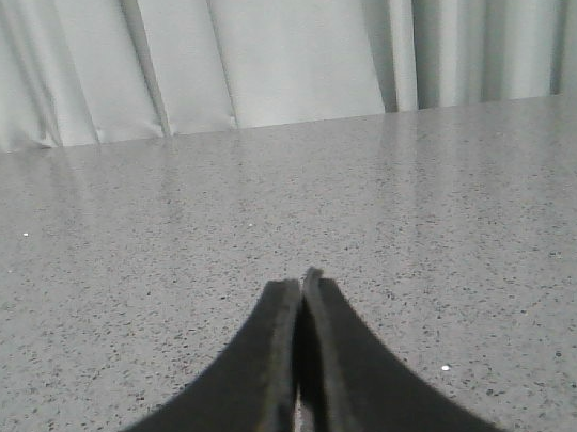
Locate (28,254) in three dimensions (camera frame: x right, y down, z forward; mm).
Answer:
(-194, 28, 401)

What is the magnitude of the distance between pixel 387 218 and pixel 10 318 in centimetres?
25.3

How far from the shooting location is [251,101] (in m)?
0.684

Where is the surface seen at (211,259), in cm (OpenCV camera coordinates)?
(-5.2, 2.9, 35.5)

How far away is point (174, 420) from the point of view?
0.217 feet

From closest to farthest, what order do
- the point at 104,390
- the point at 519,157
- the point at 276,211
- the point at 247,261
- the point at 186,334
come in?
the point at 104,390, the point at 186,334, the point at 247,261, the point at 276,211, the point at 519,157

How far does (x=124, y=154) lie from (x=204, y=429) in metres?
0.614

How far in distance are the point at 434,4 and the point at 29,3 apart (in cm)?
49.2

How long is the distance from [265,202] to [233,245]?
0.080 m

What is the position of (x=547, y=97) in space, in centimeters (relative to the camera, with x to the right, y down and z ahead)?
(33.1, -15.2, 66.2)

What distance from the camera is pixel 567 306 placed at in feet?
0.861

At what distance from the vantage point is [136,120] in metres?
0.689

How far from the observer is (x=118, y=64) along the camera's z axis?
0.657m

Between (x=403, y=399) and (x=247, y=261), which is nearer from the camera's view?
(x=403, y=399)

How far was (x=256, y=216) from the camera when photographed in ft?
1.361

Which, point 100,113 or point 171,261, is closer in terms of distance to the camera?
point 171,261

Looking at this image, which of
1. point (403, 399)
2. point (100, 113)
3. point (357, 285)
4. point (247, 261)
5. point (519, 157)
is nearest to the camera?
point (403, 399)

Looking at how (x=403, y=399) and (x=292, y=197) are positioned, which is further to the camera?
(x=292, y=197)

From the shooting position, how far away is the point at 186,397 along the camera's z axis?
0.072 metres

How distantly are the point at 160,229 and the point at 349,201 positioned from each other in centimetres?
15.1

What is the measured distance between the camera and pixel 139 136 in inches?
27.47

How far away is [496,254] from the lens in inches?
12.50

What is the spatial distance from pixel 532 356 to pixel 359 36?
49.5cm
